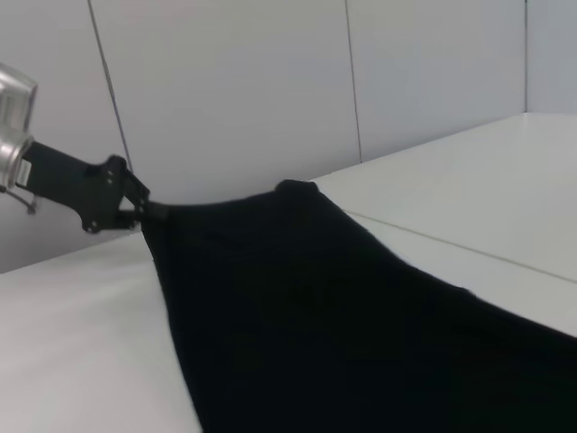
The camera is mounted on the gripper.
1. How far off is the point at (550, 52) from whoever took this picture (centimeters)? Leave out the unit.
102.2
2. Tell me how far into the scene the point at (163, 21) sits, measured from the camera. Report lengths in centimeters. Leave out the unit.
76.2
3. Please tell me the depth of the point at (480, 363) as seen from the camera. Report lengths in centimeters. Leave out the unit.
36.5
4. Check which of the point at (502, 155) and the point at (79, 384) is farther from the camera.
point at (502, 155)
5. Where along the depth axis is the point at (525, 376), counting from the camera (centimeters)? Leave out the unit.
34.7
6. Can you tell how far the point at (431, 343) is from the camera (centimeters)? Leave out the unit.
39.7
